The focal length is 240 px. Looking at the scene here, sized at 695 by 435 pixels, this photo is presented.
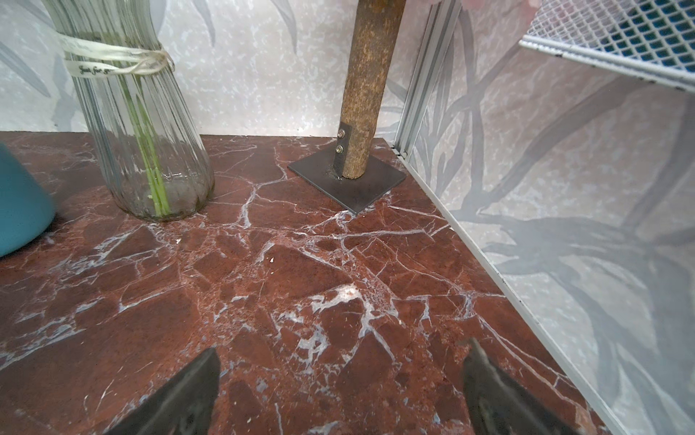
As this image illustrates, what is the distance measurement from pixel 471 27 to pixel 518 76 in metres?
0.12

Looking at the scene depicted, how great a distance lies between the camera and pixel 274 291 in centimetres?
24.0

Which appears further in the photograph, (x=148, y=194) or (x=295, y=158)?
(x=295, y=158)

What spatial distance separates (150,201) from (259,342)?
0.599 feet

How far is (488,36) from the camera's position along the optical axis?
0.36 metres

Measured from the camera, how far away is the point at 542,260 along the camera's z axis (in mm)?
306

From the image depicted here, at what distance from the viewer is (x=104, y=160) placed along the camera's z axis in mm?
236

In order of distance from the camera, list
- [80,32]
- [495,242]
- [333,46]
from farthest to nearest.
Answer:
[333,46], [495,242], [80,32]

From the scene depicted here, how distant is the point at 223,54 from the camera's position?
39.3 centimetres

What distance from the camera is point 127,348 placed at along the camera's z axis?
0.19m

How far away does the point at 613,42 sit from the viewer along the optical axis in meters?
0.15

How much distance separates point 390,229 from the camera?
12.91 inches

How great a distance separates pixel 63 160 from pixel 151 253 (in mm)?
230

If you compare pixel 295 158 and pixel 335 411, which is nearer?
pixel 335 411

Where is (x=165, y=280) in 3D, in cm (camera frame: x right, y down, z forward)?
(-16.5, 5.4, 23.2)

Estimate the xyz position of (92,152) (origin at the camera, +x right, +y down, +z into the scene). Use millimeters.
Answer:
(-358, -90, 352)

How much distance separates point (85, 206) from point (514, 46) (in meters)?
0.56
